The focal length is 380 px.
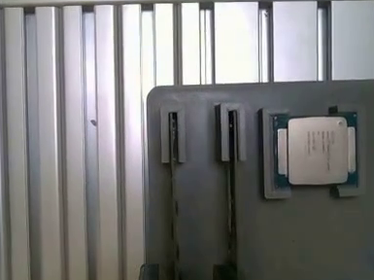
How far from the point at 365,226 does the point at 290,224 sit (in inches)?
2.00

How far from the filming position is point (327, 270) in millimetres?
258

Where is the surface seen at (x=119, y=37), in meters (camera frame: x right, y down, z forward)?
(-0.047, -0.071, 0.265)

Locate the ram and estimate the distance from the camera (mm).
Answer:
(175, 212), 249 mm

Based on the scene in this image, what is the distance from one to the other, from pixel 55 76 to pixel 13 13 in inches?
2.06

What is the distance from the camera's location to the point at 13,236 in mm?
254

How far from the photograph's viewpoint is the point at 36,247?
0.256 m

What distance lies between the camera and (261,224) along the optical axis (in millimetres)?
255

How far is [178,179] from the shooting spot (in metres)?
0.253

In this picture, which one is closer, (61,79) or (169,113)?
(169,113)

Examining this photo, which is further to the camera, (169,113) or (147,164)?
(147,164)

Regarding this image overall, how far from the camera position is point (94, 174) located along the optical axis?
26.2 centimetres

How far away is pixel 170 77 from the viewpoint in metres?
0.264

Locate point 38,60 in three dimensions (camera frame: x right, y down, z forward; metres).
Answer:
(-0.103, -0.055, 0.259)

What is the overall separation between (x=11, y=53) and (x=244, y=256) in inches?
8.27

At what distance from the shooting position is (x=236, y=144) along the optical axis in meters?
0.235

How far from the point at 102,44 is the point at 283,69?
0.124m
